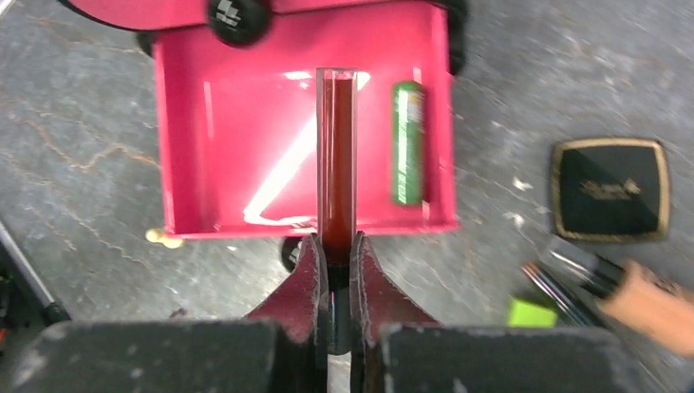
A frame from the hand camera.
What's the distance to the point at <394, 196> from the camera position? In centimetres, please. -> 23.2 cm
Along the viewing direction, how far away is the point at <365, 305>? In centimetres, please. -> 8.4 cm
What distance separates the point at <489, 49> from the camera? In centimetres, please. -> 30.1 cm
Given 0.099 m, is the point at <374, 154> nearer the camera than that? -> No
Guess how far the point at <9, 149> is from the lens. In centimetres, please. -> 41.2 cm
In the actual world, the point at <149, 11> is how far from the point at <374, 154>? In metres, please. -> 0.139 m
